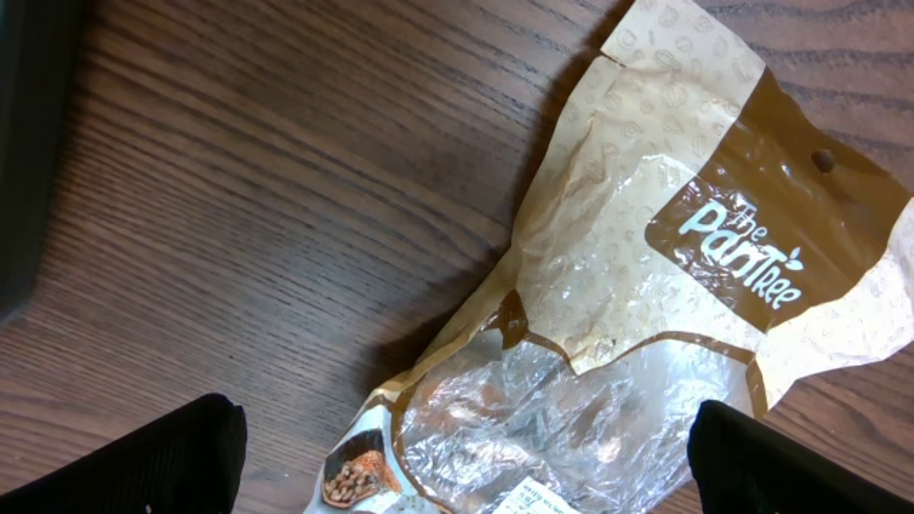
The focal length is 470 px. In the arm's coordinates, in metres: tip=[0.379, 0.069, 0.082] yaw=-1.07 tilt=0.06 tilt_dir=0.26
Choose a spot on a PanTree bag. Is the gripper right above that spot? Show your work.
PanTree bag: pixel (700, 280)
Spot straight below the gripper: (453, 256)
Error right in the picture ≈ 0.079 m
Error up in the picture ≈ 0.005 m (as if seen from straight overhead; perspective puts the point's pixel below the landing spot)
Picture right, in the arm's axes = (cos(yaw), sin(yaw)) = (cos(-1.07), sin(-1.07)) = (0.480, -0.877)
Picture up, in the arm's axes = (-sin(yaw), cos(yaw)) = (0.877, 0.480)
Move = error right × picture right + error up × picture up = 0.079 × (0.480, -0.877) + 0.005 × (0.877, 0.480) = (0.042, -0.067) m
Target = tip + move = (0.379, 0.069) + (0.042, -0.067) = (0.421, 0.002) m
Distance to move = √(0.042² + (-0.067)²) = 0.079 m
Lined up (within 0.02 m)? 0.079 ≥ 0.02, so no
